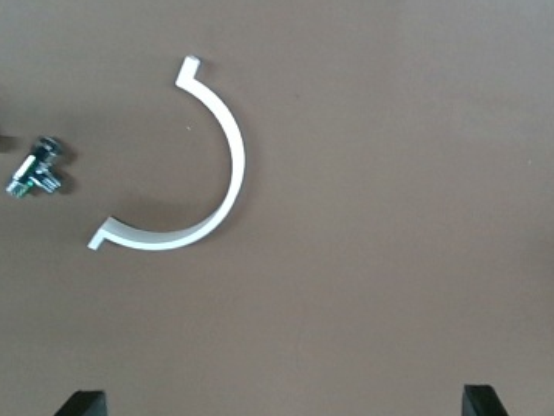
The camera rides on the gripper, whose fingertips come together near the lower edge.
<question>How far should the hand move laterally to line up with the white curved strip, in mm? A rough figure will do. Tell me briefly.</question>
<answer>184 millimeters to the left or so.</answer>
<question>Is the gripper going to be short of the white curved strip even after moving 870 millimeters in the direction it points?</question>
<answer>no</answer>
